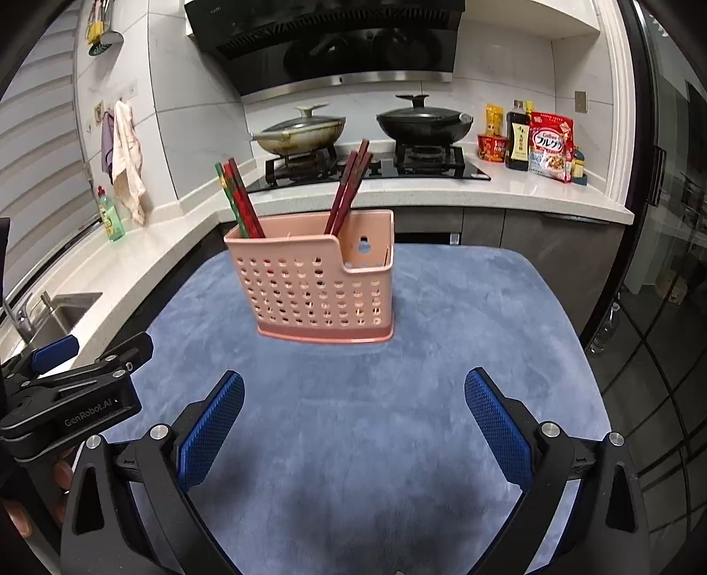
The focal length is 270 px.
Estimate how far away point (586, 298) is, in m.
0.743
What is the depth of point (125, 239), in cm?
68.5
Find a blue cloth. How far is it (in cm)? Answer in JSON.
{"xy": [397, 398], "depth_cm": 27.1}
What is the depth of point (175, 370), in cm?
31.4
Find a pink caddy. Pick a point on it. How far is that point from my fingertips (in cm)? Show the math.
Where the fingertips would meet: pixel (357, 373), depth ≈ 12.9 cm
Pink caddy: pixel (318, 283), depth ≈ 29.2 cm
Forward = object depth - fingertip depth = 29.2 - 12.9 = 16.3 cm
Right of the fingertips ≈ -4.0 cm
Down from the fingertips ≈ -5.2 cm
Distance = sqrt(forward^2 + right^2 + down^2) = sqrt(16.3^2 + (-4.0)^2 + (-5.2)^2) = 17.6 cm
